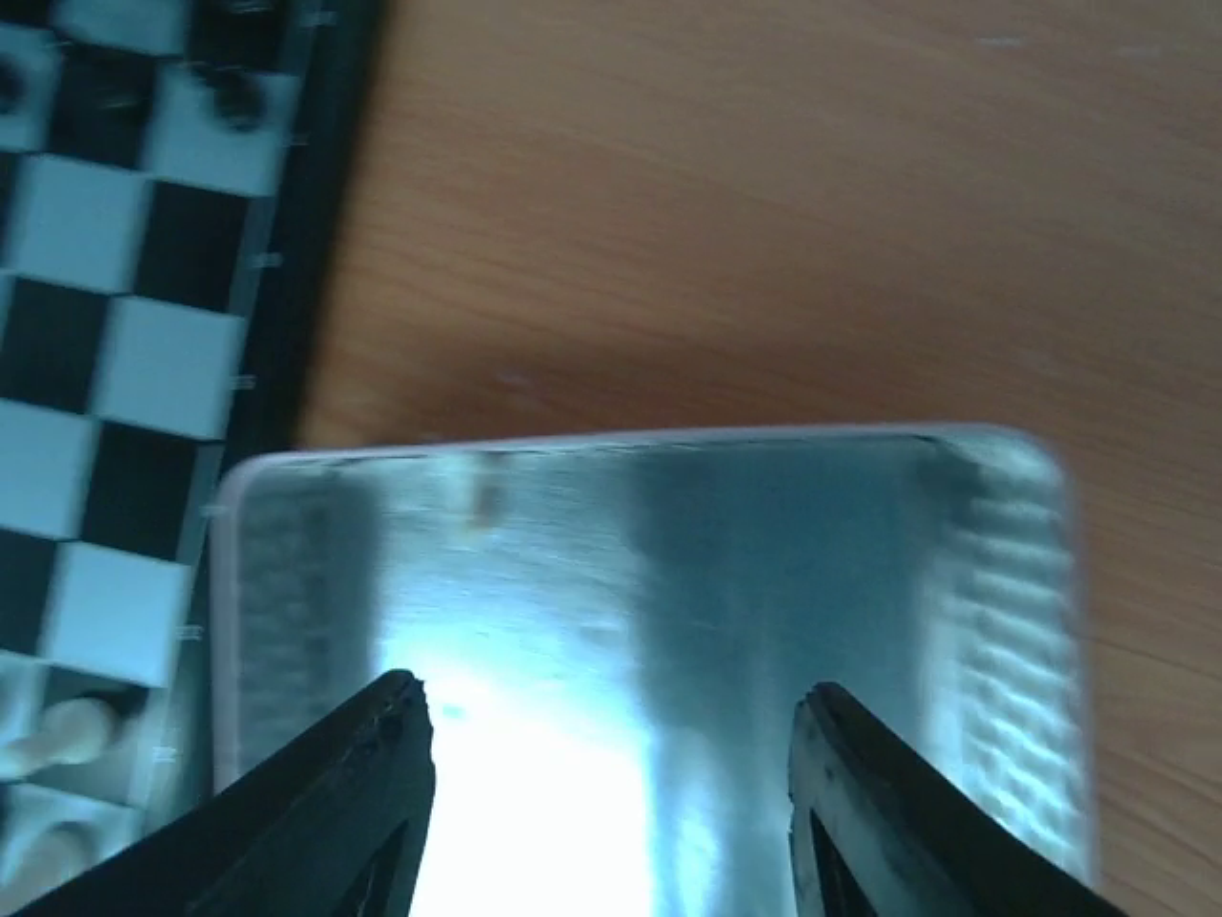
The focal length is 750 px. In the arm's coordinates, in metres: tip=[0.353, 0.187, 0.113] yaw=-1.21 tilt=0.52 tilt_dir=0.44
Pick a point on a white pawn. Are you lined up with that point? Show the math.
White pawn: pixel (79, 730)
Where the gripper would land: (642, 594)
Offset right in the image ≈ -0.143 m
Offset up in the image ≈ -0.033 m
Image right, in the arm's axes = (cos(yaw), sin(yaw)) = (cos(-1.21), sin(-1.21)) = (0.353, -0.936)
Image up, in the arm's axes = (-sin(yaw), cos(yaw)) = (0.936, 0.353)
Move = offset right × image right + offset up × image up = -0.143 × (0.353, -0.936) + (-0.033) × (0.936, 0.353) = (-0.081, 0.122) m
Goal = tip + move = (0.353, 0.187) + (-0.081, 0.122) = (0.272, 0.309) m
Length of the move = √((-0.081)² + 0.122²) = 0.146 m
Lined up (within 0.02 m)? 0.146 ≥ 0.02, so no
